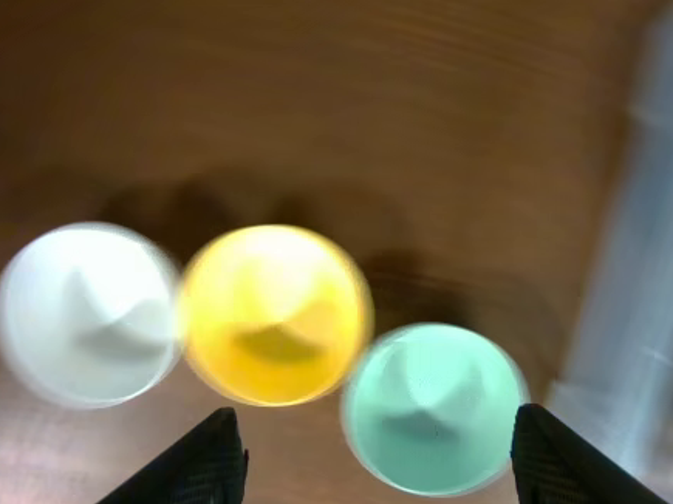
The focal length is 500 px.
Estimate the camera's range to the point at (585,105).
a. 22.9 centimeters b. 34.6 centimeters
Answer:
b.
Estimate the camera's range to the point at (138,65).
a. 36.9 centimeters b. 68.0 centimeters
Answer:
a.
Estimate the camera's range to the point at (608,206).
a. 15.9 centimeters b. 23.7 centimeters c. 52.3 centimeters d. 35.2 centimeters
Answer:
d.
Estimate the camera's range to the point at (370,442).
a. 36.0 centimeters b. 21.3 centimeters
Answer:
a.
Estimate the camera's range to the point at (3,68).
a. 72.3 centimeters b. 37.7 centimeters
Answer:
b.
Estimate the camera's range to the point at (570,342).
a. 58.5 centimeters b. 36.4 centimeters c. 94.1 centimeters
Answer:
b.
